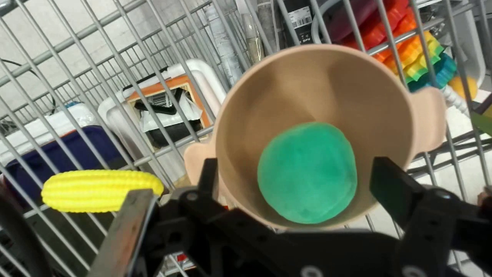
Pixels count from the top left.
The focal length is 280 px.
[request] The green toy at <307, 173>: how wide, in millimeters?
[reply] Approx. 68 mm
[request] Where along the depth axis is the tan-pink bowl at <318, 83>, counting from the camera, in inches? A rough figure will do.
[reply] Approx. 7 in
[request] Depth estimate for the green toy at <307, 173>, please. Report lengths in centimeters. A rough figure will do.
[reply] Approx. 18 cm
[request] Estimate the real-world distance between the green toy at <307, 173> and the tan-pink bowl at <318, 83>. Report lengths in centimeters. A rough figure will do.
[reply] Approx. 6 cm
